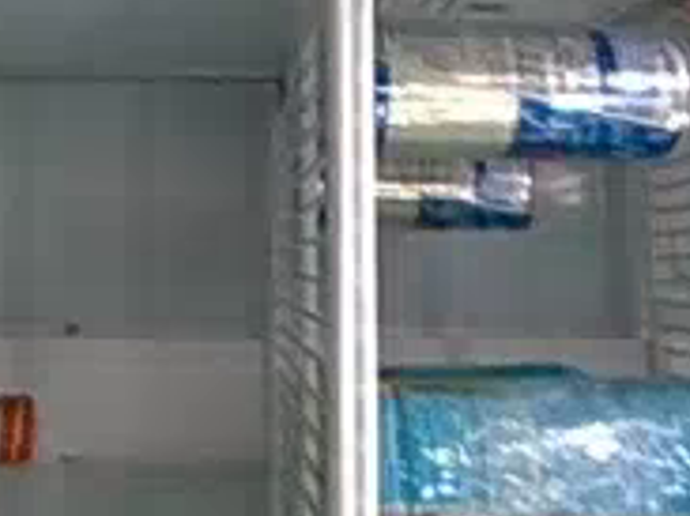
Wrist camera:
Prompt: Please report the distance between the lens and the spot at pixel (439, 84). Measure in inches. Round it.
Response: 12

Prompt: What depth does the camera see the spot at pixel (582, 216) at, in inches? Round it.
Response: 26

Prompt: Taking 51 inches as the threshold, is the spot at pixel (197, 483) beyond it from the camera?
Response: No

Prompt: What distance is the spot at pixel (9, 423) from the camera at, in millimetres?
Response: 428

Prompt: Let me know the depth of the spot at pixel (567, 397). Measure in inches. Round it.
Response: 13

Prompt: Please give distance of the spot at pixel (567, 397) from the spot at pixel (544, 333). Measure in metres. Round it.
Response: 0.31

